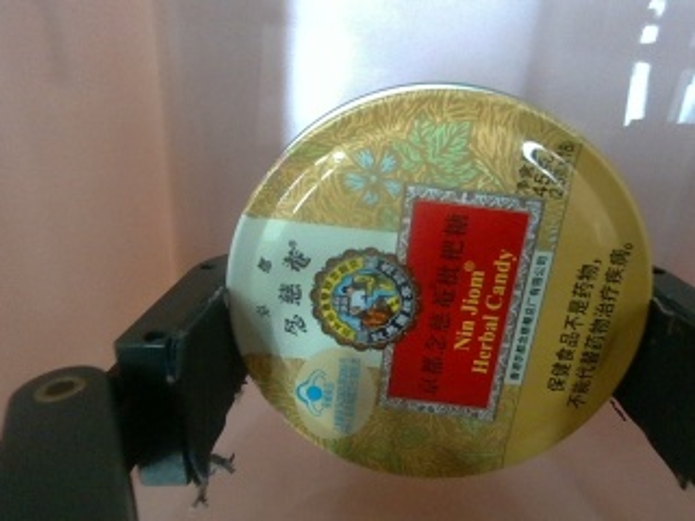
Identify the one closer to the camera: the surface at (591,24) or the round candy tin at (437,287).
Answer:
Looking at the surface at (591,24) and the round candy tin at (437,287), what sits nearer the lens is the round candy tin at (437,287).
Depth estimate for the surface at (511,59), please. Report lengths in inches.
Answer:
The distance between the lens and the surface at (511,59) is 4.2 inches.
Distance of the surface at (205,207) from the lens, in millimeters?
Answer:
From the viewpoint of this photo, the surface at (205,207) is 133 millimeters away.
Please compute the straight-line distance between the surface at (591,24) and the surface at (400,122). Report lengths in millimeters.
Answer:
As the crow flies, the surface at (591,24) to the surface at (400,122) is 65 millimeters.
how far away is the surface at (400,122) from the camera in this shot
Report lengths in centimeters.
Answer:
The camera is separated from the surface at (400,122) by 7.0 centimeters.
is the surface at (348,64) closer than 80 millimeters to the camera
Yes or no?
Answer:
no
